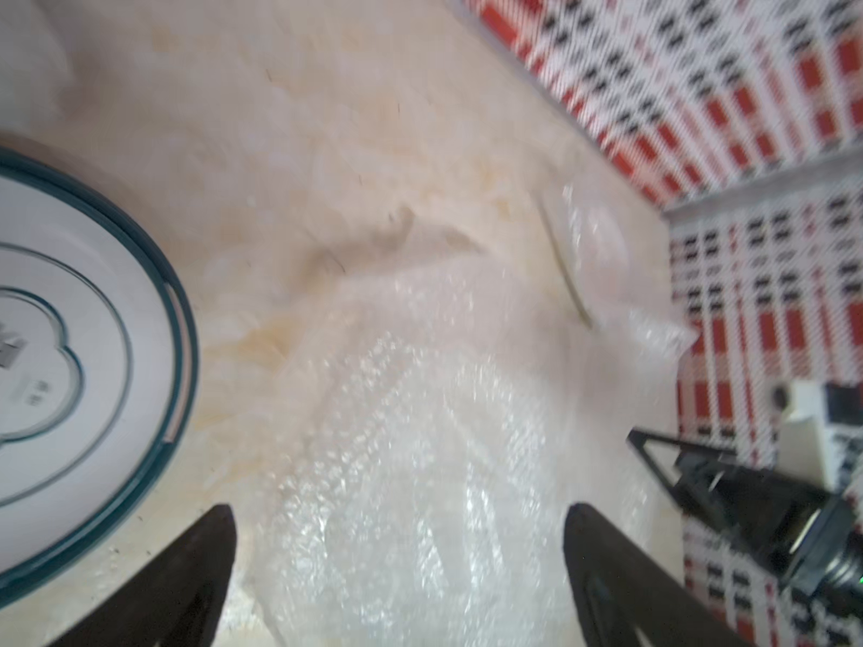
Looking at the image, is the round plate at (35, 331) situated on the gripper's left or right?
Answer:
Left
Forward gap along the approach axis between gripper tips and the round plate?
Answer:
Approx. 110 mm
